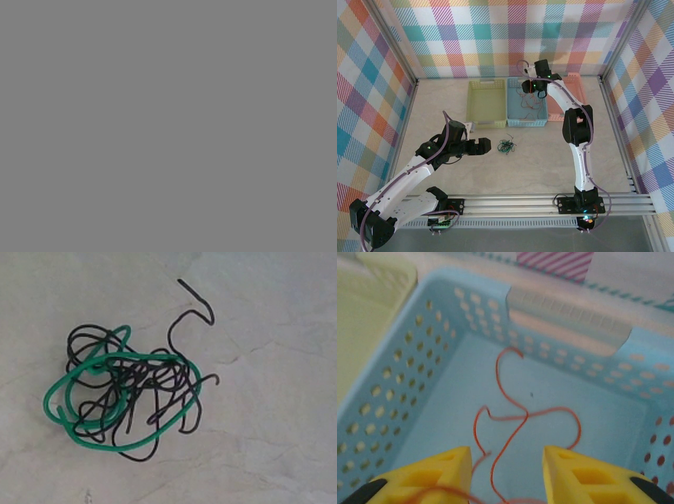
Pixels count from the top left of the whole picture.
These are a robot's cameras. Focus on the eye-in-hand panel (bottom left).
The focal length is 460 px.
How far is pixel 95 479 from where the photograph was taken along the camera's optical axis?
26.7cm

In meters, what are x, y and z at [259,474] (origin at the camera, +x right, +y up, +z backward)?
(0.067, -0.072, -0.347)

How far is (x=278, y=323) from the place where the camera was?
39.4 cm

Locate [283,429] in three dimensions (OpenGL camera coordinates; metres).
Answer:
(0.089, -0.041, -0.373)

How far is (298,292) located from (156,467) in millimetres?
213

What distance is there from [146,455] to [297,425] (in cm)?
14.8

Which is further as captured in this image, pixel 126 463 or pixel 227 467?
pixel 227 467

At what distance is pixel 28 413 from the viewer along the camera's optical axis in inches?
9.92

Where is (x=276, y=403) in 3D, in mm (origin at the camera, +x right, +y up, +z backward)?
(83, -21, -373)

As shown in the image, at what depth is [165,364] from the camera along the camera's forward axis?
262mm

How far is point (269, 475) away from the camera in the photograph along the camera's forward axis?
35.3 centimetres

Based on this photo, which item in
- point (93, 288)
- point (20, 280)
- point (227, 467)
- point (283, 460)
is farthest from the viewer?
point (283, 460)

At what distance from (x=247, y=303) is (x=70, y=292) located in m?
0.151

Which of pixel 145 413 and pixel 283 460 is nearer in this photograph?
pixel 145 413

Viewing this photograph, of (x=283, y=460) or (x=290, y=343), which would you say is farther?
(x=290, y=343)

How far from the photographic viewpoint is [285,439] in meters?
0.371

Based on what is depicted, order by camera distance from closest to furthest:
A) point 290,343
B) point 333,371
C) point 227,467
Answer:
1. point 227,467
2. point 290,343
3. point 333,371

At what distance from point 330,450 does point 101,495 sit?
22.1 cm

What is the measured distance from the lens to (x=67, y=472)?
0.258m

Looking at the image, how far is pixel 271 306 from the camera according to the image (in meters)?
0.393

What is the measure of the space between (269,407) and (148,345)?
115mm

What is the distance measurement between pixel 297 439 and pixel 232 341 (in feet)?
0.316

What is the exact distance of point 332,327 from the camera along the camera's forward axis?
437 millimetres
